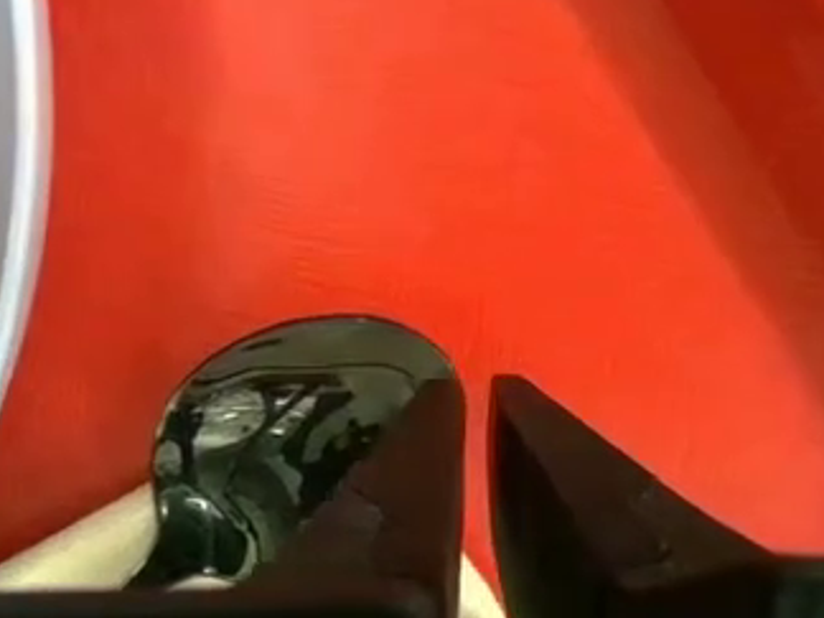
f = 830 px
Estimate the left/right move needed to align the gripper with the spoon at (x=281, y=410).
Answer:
I'd say 2.7 cm to the left.
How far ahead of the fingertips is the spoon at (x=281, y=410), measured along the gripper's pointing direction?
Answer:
About 1.5 cm, forward only.
